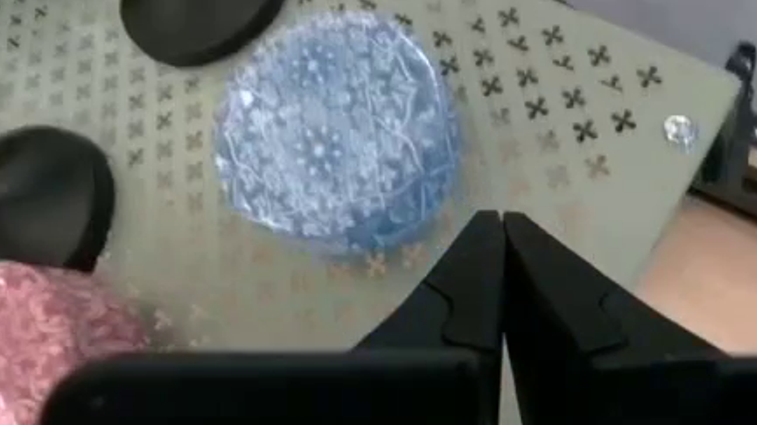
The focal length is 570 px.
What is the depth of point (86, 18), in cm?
22.2
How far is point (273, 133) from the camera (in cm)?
15.1
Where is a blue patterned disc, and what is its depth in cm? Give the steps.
Position in the image: (345, 153)
Edge pixels: (297, 237), (389, 19)
Apparent size = √((389 - 297)² + (237 - 19)²) = 237 px
True size ≈ 6.2 cm
Distance = focal length × true size / apparent size = 570 × 6.2 / 237 = 14.9 cm
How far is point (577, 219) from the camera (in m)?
0.152
